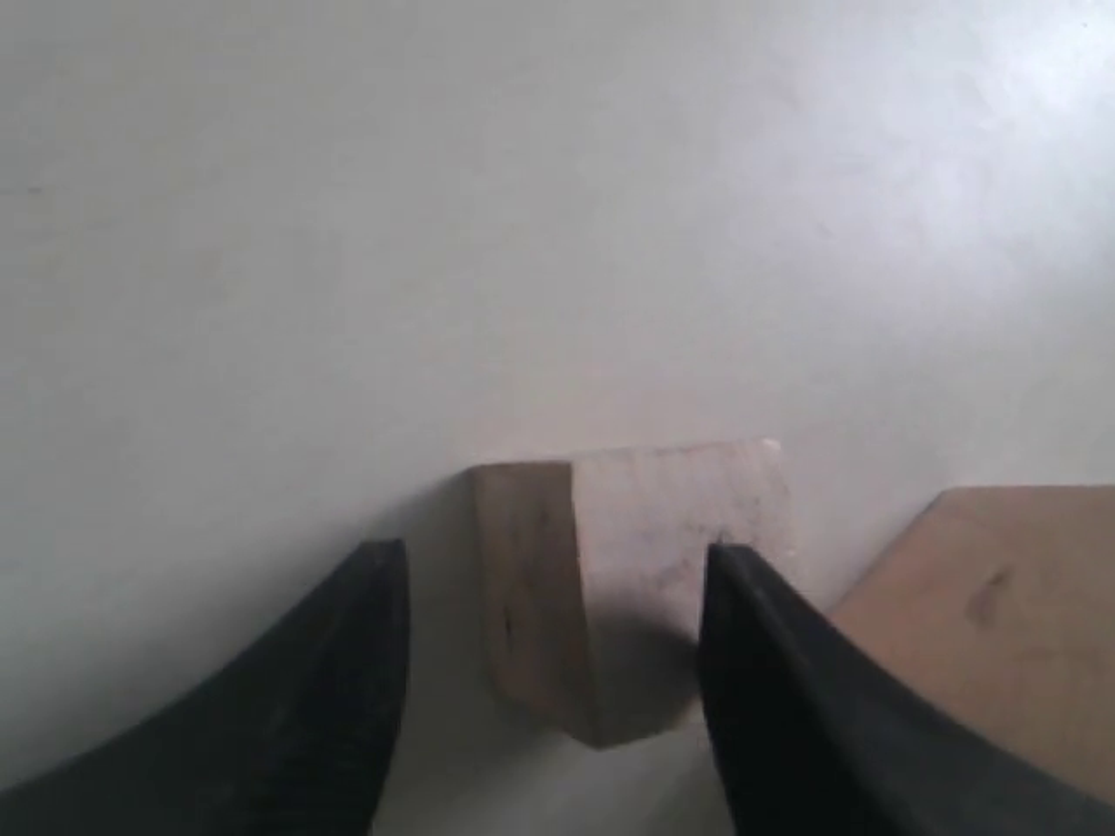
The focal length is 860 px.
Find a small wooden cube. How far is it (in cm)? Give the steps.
Pixel: (594, 539)
Endpoints: (628, 449), (651, 734)
Size in the image = √((651 − 628)² + (734 − 449)²) = 286 px
True size ≈ 3.9 cm
Distance from the camera = focal length × true size ÷ size in the image = 860 × 3.9 ÷ 286 = 11.7 cm
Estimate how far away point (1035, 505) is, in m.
0.18
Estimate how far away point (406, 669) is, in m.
0.12
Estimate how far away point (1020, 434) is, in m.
0.22
